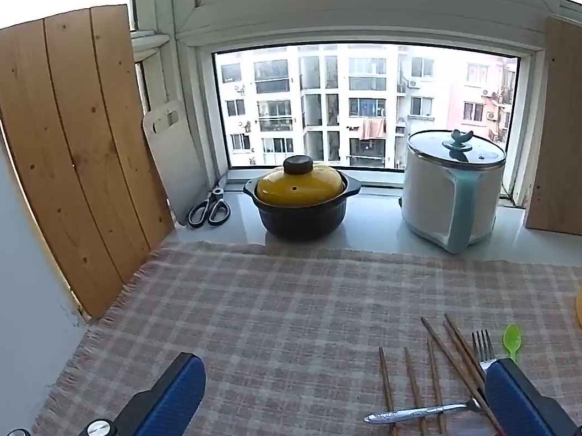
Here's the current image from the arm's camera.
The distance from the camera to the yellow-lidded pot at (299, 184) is 0.522 m.
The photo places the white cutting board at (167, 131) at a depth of 0.549 m.
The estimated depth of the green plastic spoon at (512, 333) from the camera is 0.387 m.
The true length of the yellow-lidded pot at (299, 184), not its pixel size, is 0.142 m.
